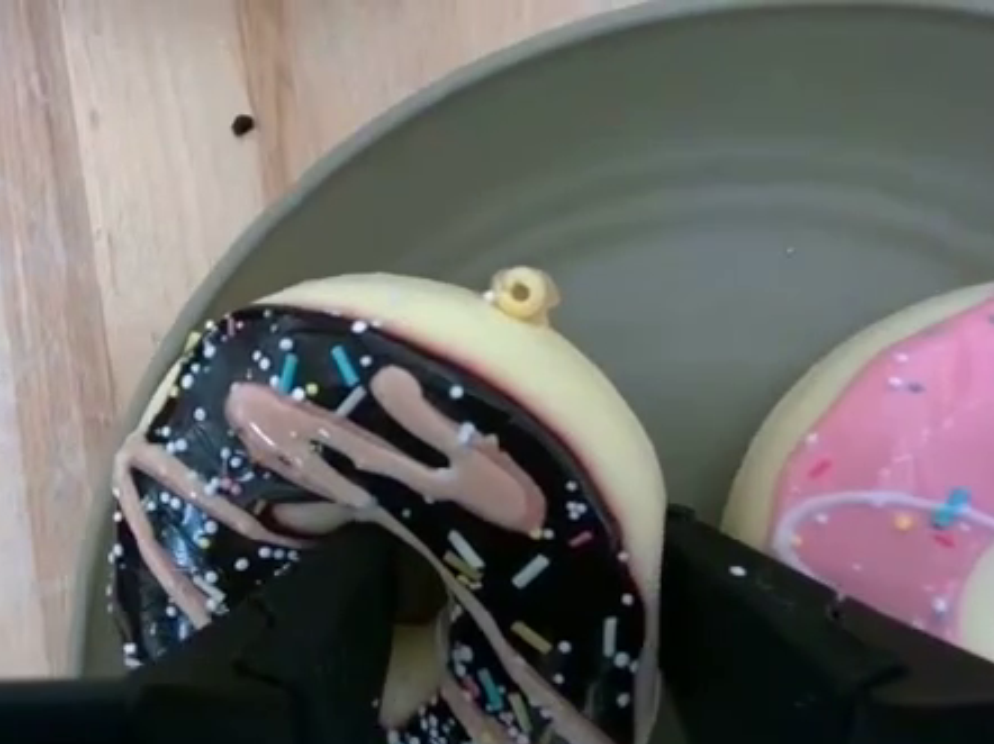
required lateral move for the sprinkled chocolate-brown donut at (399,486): Left
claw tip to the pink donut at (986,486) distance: 5.8 cm
